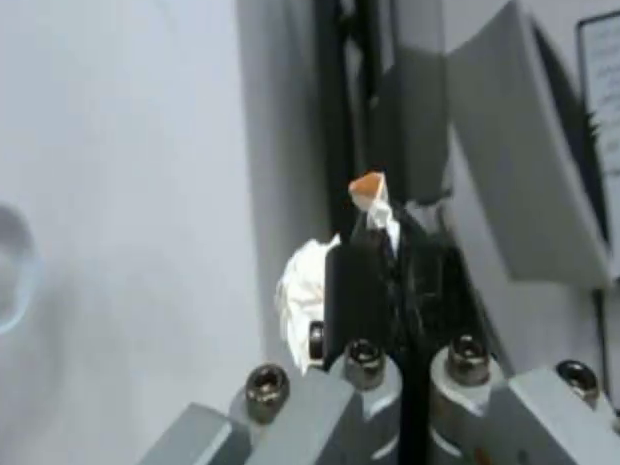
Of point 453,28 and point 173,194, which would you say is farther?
point 453,28

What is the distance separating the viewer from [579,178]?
139.2 centimetres

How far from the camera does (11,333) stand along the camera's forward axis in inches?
33.03

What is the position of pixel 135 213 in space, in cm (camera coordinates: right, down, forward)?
(-25.8, -2.1, 74.5)

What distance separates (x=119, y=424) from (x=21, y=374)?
198 millimetres

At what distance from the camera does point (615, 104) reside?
2.219m

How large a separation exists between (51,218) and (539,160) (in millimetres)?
1292

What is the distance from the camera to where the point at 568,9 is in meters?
2.331

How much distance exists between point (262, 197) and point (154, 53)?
0.222 m

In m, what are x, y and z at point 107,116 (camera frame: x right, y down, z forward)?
(-0.302, -0.131, 0.753)

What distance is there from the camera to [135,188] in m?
0.742

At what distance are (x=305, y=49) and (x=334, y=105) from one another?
172 mm

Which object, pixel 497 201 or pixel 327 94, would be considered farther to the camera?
pixel 497 201

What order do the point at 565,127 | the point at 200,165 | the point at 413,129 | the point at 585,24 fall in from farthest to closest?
the point at 585,24, the point at 565,127, the point at 200,165, the point at 413,129

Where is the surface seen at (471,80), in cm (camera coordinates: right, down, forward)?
(52.3, -36.7, 153.8)

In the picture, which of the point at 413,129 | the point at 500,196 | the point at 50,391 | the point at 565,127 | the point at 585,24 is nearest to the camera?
the point at 413,129

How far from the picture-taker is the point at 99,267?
0.772 m

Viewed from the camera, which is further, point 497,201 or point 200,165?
point 497,201

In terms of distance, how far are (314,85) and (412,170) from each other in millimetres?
389

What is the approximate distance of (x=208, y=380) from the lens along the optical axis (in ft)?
2.346

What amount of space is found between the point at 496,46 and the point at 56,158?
3.812 ft

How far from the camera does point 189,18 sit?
27.50 inches

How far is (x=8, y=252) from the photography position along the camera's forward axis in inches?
25.74
